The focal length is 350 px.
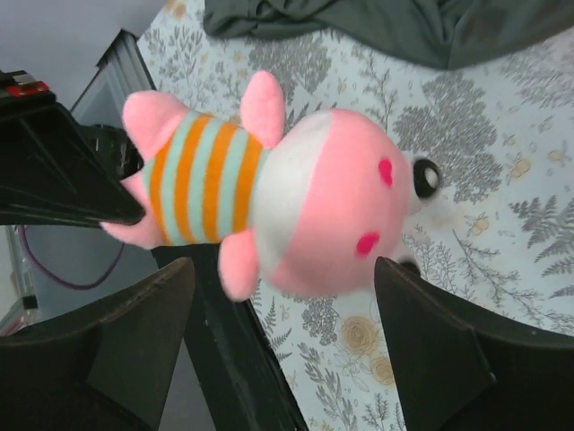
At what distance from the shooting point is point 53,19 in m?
0.585

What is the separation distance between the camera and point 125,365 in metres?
0.087

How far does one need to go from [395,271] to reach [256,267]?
0.106m

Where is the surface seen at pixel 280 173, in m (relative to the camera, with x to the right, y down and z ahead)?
(-0.004, -0.024, 0.188)

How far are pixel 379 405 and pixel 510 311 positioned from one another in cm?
15.6

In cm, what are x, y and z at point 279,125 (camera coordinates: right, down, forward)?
(-0.5, -5.7, 21.2)

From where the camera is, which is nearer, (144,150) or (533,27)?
(144,150)

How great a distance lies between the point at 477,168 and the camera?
325mm

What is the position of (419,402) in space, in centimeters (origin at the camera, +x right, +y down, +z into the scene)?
(3.8, 5.2, 10.0)

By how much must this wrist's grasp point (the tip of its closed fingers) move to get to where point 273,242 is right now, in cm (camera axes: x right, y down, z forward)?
(-0.6, -0.6, 4.1)

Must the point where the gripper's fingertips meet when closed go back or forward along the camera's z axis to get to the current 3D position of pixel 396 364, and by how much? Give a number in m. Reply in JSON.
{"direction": "back", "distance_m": 0.029}

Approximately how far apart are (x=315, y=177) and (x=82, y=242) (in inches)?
25.27

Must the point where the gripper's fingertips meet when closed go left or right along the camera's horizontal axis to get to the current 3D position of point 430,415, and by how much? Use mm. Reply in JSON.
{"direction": "right", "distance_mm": 39}

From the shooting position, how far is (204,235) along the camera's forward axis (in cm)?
21.8

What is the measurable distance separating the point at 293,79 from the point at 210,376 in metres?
0.404

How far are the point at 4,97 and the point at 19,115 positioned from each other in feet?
0.034

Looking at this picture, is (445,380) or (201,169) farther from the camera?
(201,169)

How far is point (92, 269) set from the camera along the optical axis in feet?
2.102

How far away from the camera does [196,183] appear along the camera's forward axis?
0.203m

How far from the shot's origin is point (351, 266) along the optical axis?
0.632 feet

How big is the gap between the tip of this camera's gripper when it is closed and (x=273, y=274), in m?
0.052

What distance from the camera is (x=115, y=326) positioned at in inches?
3.22

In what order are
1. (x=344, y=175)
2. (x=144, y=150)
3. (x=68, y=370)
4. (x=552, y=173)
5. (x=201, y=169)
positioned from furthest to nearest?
(x=552, y=173) → (x=144, y=150) → (x=201, y=169) → (x=344, y=175) → (x=68, y=370)

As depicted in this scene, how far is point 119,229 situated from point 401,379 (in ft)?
0.559

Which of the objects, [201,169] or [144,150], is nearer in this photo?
[201,169]

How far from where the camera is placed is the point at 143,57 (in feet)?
2.029

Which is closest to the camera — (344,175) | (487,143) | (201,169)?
(344,175)
